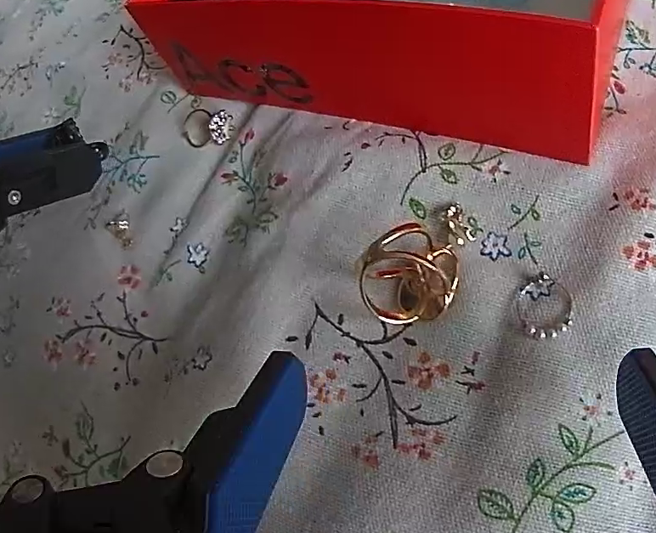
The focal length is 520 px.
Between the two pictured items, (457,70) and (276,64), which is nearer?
(457,70)

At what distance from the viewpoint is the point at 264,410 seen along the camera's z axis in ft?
0.321

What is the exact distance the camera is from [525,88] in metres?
0.126

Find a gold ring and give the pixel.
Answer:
[209,126]

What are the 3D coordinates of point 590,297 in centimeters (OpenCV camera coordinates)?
(7.0, 0.9, 13.0)

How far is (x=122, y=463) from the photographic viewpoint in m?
0.161

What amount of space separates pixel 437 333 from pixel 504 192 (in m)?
0.048

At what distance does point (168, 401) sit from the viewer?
0.157 metres

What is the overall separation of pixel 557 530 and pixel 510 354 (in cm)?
4.9

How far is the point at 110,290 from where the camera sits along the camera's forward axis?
19.5 cm

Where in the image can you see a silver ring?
(545,308)

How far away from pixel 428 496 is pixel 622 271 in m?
0.081

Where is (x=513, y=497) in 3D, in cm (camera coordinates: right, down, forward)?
(4.2, 5.8, 11.4)

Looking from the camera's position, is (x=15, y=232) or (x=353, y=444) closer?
(x=353, y=444)

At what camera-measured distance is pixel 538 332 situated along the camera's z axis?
0.132 metres

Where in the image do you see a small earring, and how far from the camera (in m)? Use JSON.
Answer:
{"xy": [120, 227], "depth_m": 0.207}

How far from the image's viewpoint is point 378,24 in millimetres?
129

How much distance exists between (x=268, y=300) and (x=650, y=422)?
0.113m

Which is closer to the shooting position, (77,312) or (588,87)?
(588,87)

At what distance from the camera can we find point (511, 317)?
137 millimetres
